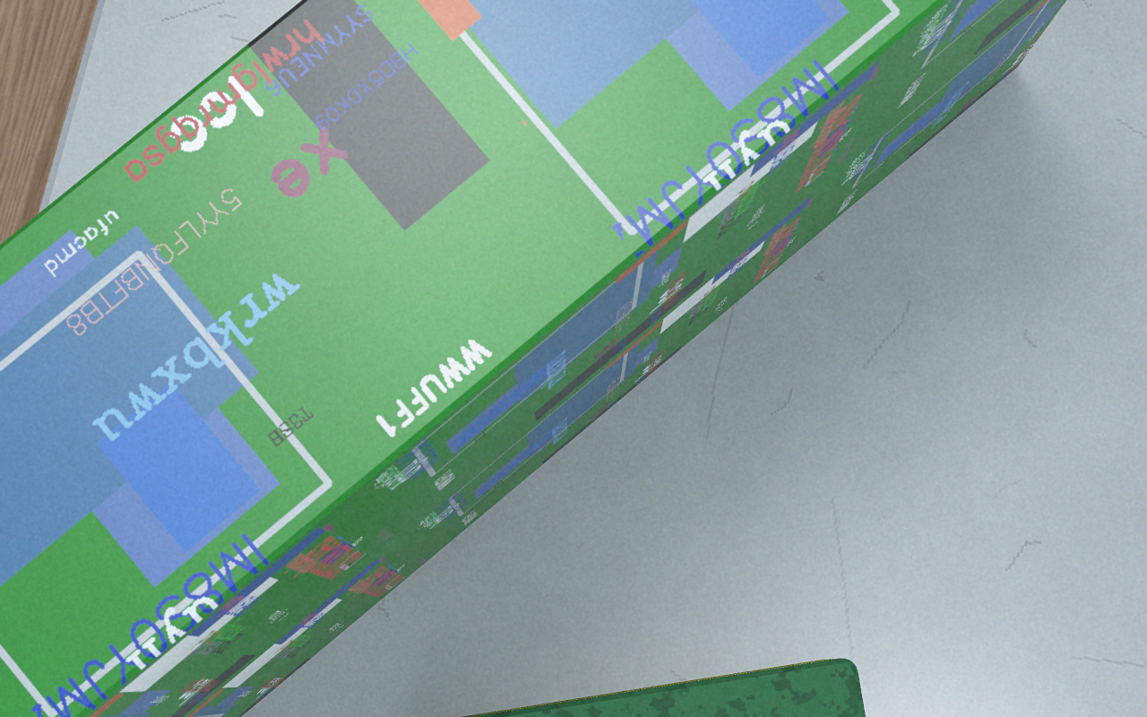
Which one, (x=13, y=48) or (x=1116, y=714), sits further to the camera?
(x=13, y=48)

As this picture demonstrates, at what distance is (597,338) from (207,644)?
0.257 ft

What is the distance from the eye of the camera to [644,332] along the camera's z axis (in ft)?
1.480

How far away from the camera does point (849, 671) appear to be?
498 millimetres

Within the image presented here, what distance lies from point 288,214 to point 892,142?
171 millimetres

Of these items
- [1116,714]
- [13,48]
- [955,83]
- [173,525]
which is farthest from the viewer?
[13,48]

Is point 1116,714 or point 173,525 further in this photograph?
point 1116,714

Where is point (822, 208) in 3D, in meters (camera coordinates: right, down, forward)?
(0.049, -0.029, 0.497)

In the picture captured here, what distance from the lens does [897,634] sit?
0.535m

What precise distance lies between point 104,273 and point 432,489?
3.43 inches

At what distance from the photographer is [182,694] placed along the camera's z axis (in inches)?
16.02

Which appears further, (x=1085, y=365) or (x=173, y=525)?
(x=1085, y=365)

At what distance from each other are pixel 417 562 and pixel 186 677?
132mm

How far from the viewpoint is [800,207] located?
462 mm

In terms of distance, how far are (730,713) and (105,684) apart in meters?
0.184

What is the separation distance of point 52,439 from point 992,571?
25.1 centimetres

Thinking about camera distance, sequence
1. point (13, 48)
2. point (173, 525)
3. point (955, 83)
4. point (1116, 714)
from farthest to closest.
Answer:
point (13, 48), point (1116, 714), point (955, 83), point (173, 525)

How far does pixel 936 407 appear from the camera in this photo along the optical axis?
54.0cm

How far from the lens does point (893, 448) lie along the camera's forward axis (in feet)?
1.769

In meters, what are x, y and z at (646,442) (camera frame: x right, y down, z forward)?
(0.016, 0.018, 0.539)

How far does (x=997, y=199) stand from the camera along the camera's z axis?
0.546m

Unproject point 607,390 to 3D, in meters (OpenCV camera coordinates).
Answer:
(0.007, 0.006, 0.498)

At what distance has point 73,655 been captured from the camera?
13.43 inches
